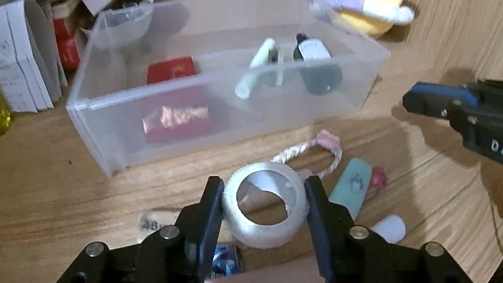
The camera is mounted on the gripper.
(1) With image x growing to the right, if the target is the white tape roll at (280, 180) and the gripper is at the red packet at (175, 115), is the error (target x minus gripper x) negative or positive?
Solution: positive
(2) For someone facing the lens head-on, which arm, right or left, would have to reach across their body to touch the red packet at (175, 115)?
Solution: left
(3) Would a student be correct in claiming the camera is closer to the white tape roll than to the red packet at (175, 115)?
Solution: yes
(4) Towing the red packet at (175, 115) and the white tape roll away from the lens together, is the white tape roll the trailing one?
Solution: yes
